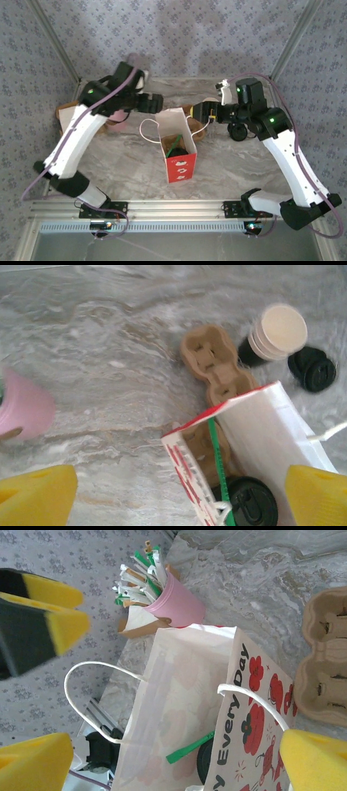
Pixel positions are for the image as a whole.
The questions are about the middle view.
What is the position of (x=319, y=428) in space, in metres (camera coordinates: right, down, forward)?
(0.339, 0.075, 0.495)

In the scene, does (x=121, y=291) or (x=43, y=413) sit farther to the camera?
(x=121, y=291)

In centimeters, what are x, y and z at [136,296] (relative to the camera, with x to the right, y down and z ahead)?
(-8.5, -22.9, 50.1)

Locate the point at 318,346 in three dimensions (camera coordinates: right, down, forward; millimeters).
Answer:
(371, -124, 545)

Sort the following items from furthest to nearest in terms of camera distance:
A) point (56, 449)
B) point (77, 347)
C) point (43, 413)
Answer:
point (77, 347), point (56, 449), point (43, 413)

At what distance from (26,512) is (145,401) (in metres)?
0.385

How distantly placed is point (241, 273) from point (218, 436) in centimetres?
43.3

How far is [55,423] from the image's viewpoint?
416mm

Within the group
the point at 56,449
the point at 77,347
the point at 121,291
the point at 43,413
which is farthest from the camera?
the point at 121,291

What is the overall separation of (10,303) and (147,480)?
459mm

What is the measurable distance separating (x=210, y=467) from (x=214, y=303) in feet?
1.247

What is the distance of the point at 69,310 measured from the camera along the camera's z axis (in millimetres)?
471

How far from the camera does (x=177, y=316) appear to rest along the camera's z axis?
1.655ft

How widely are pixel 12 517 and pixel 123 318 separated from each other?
47.5cm

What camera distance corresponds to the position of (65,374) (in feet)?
1.440

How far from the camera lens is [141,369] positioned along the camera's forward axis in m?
0.465

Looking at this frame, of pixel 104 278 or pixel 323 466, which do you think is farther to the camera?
pixel 104 278

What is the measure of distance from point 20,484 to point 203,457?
1.286 ft

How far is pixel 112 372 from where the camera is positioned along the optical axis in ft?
1.488

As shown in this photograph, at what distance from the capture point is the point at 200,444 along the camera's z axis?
0.439 m

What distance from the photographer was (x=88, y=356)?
0.454 metres

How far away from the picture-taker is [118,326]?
479 mm

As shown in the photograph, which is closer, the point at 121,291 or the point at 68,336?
the point at 68,336
